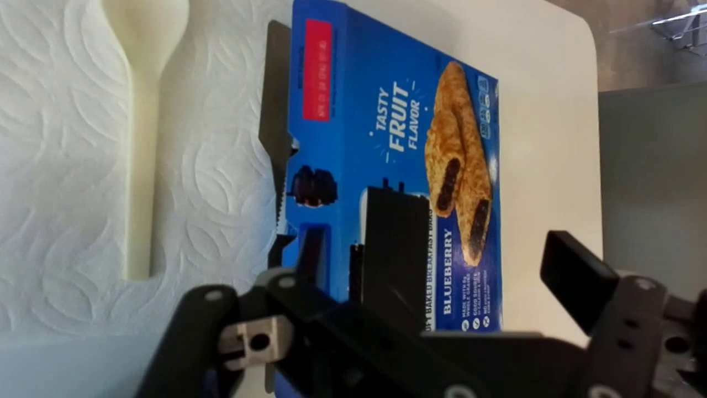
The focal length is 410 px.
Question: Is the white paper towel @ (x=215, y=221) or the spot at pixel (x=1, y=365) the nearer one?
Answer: spot at pixel (x=1, y=365)

